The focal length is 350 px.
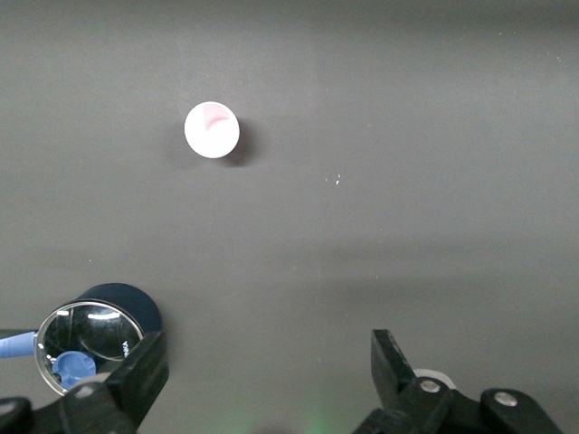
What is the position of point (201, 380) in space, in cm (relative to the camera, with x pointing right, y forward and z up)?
(-17.3, 66.0, -30.2)

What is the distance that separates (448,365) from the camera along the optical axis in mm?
663

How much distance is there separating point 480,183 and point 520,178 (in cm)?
6.9

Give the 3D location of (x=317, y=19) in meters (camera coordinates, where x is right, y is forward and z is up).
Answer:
(0.039, 0.537, 0.311)

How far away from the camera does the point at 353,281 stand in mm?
625

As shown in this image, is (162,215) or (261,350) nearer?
(162,215)

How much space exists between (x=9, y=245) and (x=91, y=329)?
213 mm

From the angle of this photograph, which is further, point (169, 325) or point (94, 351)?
point (169, 325)

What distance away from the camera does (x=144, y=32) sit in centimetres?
53.7

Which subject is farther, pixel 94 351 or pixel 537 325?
pixel 537 325

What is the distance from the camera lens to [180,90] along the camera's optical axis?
55.5cm

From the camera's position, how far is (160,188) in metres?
0.586

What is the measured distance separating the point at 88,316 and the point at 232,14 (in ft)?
1.733

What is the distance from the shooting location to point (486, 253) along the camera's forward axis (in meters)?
0.619

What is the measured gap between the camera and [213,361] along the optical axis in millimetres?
652

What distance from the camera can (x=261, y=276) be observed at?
62.0 cm

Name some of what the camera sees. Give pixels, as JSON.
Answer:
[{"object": "glass lid", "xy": [91, 334]}]

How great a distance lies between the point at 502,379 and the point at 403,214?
0.390m
